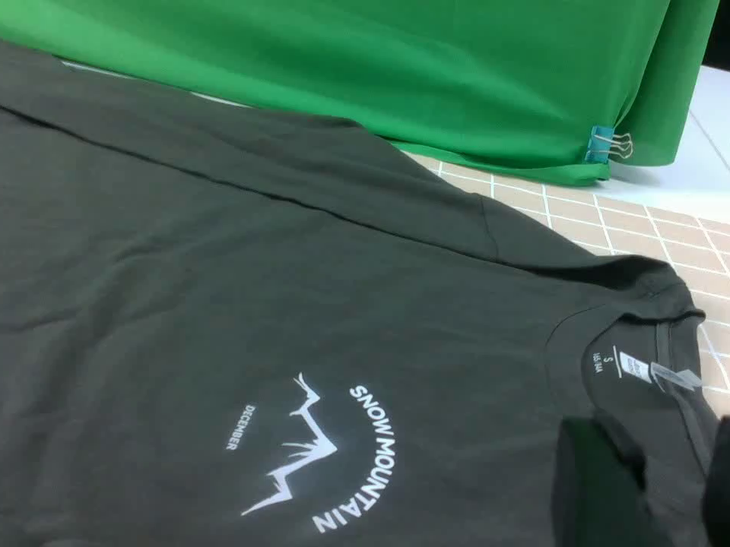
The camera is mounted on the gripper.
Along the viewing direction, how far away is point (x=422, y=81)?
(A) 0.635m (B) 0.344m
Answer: A
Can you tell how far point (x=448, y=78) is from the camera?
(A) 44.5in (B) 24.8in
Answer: B
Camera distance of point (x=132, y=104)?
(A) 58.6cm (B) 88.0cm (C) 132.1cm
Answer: A
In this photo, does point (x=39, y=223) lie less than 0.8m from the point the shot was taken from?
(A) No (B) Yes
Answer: B
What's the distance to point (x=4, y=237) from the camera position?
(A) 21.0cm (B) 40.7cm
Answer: B
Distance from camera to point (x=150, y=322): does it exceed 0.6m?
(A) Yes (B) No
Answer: B
